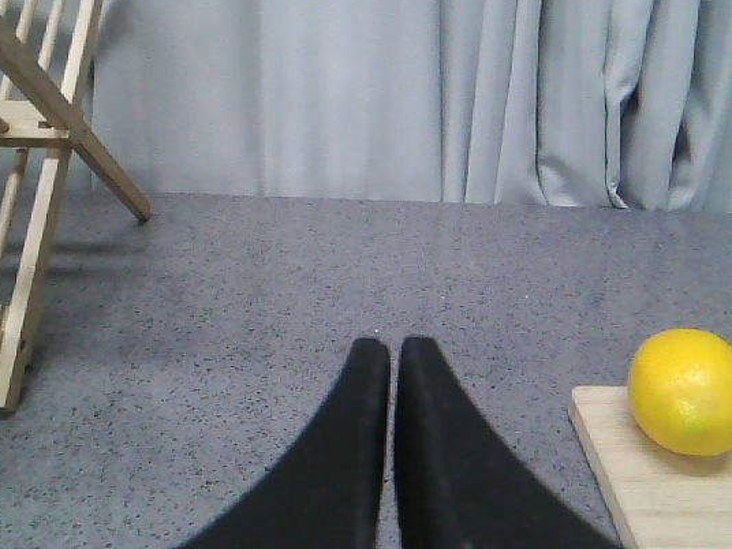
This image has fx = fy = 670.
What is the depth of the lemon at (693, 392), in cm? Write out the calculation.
Actual span ~ 6.9 cm
Endpoints: (693, 328), (693, 455)
Span in the image = 455 - 328 = 127 px
Distance = focal length * actual span / span in the image = 670 * 6.9 / 127 = 36.4 cm
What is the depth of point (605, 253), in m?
0.65
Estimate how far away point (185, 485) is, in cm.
36.8
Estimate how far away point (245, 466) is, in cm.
38.2
